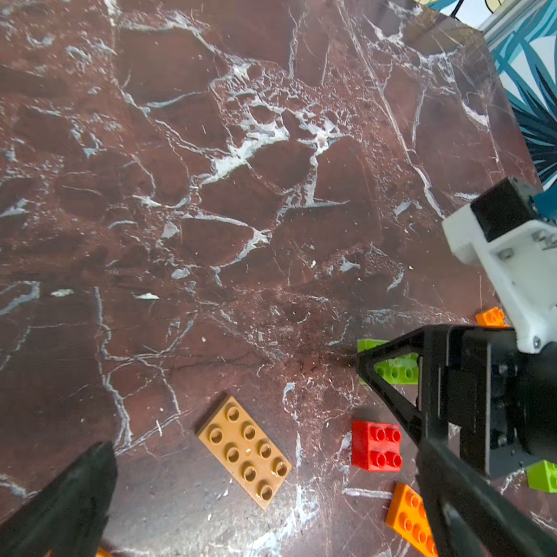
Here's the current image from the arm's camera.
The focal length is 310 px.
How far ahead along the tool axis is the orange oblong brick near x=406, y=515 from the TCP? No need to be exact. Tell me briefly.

8 cm along the approach axis.

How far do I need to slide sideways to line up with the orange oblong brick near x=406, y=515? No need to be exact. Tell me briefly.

Maybe 11 cm right.

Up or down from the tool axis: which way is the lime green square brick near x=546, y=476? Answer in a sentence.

In gripper coordinates, the vertical direction toward the lime green square brick near x=546, y=476 is down.

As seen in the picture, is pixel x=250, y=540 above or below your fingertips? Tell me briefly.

In the picture, pixel x=250, y=540 is below the fingertips.

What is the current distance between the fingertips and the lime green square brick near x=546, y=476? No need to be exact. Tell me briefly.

Around 39 cm to the lime green square brick near x=546, y=476.

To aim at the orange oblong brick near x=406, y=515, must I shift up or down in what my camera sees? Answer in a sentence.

Nudge it down.

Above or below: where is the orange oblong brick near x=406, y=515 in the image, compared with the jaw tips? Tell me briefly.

In the image, the orange oblong brick near x=406, y=515 is below the jaw tips.

